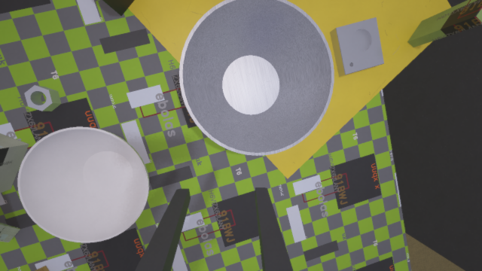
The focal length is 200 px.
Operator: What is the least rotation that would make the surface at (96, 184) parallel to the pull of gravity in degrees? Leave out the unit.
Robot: 90
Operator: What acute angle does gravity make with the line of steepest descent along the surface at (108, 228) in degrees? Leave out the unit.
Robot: 27
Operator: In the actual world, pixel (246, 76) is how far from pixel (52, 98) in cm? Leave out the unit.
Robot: 23.1
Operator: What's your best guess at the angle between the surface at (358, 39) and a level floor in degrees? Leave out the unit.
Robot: 0
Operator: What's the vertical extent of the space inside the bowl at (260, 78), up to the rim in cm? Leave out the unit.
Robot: 5.5
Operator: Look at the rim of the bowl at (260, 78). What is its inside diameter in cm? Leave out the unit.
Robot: 16.1
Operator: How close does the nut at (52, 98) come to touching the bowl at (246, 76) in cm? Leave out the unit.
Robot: 15.9
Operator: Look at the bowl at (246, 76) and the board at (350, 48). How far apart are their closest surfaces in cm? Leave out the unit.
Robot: 5.7
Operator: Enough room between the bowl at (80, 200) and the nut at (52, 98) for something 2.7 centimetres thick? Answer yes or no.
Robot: yes
